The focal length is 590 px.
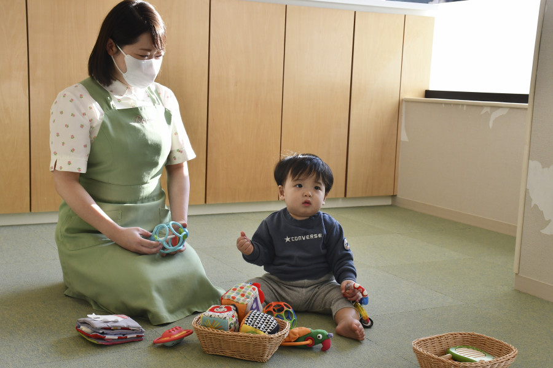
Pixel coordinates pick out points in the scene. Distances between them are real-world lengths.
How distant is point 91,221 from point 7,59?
5.25 ft

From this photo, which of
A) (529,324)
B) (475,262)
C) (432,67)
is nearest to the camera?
(529,324)

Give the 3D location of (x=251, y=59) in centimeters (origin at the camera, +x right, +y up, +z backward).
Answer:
(-16, 76, -364)

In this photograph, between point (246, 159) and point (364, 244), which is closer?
point (364, 244)

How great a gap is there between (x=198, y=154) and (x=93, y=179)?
159cm

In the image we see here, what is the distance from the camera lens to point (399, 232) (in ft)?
11.1

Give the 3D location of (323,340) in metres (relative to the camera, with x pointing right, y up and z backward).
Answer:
(0.14, -0.45, -1.72)

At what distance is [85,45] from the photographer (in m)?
3.21

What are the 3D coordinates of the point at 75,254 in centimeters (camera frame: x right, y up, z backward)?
(-67, -24, -199)

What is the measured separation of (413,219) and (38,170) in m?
2.24

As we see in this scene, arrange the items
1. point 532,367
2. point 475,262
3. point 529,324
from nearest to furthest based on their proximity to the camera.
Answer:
point 532,367, point 529,324, point 475,262

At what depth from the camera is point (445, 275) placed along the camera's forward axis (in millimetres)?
2564

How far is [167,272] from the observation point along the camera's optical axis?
1.91 m

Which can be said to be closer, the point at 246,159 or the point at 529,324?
the point at 529,324

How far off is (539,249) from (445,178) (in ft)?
5.24

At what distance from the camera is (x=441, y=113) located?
3.86 metres

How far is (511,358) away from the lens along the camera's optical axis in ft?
5.01

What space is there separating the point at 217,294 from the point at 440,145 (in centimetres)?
232

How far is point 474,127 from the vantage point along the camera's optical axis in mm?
3643

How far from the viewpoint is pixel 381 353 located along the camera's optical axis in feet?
5.67

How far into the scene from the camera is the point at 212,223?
3438 millimetres

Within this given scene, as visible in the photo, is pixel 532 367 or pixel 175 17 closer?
pixel 532 367

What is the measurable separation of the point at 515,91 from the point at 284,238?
234 centimetres
